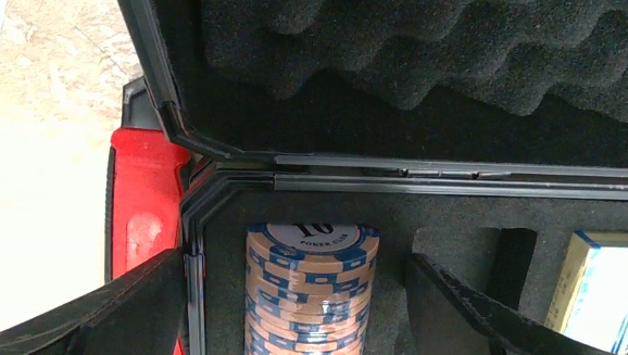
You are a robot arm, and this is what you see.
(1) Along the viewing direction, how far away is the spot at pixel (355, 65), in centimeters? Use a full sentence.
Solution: The spot at pixel (355, 65) has a depth from the camera of 11.3 centimeters.
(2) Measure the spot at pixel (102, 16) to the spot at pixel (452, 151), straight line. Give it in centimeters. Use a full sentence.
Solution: The vector from the spot at pixel (102, 16) to the spot at pixel (452, 151) has a length of 12.3 centimeters.
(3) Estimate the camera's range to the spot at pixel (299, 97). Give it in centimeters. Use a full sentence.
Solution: Seen from the camera, the spot at pixel (299, 97) lies at a depth of 12.3 centimeters.
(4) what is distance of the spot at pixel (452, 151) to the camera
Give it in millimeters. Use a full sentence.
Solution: The depth of the spot at pixel (452, 151) is 126 millimeters.
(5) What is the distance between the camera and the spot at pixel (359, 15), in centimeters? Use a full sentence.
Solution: The distance between the lens and the spot at pixel (359, 15) is 10.5 centimeters.
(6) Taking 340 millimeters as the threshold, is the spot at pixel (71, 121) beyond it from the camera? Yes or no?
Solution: no
